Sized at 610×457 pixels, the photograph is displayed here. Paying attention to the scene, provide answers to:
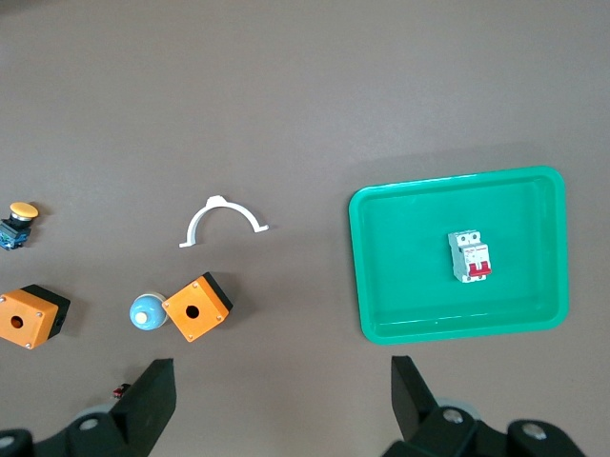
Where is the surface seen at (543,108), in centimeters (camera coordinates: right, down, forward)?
(36.8, -19.0, 56.8)

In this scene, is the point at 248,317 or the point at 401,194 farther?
the point at 248,317

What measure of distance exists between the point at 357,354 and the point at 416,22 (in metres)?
0.548

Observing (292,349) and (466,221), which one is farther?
(292,349)

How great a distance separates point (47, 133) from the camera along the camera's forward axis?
0.618 metres

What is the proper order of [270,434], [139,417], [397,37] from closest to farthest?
[139,417], [397,37], [270,434]

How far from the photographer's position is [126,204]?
24.68 inches

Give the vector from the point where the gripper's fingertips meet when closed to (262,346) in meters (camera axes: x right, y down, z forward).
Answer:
(-0.068, 0.145, 0.485)

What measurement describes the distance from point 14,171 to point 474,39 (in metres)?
0.787

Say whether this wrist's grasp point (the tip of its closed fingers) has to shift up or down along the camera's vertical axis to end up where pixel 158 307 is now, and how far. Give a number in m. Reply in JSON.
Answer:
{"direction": "down", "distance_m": 0.070}

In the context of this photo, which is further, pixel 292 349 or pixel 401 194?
pixel 292 349

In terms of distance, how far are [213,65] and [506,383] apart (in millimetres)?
725

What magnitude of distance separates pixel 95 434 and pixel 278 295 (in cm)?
53.9

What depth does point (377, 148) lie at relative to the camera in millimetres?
591

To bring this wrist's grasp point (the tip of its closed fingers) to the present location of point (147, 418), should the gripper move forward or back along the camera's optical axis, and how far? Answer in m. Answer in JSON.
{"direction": "back", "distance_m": 0.040}

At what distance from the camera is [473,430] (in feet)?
0.324

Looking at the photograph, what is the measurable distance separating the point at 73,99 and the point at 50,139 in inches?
3.17

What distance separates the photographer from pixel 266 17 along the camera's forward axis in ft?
1.880

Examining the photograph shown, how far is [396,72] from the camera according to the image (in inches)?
22.58

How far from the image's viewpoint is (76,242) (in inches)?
25.24

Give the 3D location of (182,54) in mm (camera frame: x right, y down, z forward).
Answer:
(-200, -282, 588)

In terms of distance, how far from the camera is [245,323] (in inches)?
25.36

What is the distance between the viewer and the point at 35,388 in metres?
0.684

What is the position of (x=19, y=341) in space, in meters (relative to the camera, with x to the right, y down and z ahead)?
(-0.473, 0.183, 0.601)

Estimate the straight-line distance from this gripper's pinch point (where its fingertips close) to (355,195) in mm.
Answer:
440

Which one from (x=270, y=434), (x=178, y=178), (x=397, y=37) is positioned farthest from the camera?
(x=270, y=434)

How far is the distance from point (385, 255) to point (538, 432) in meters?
0.527
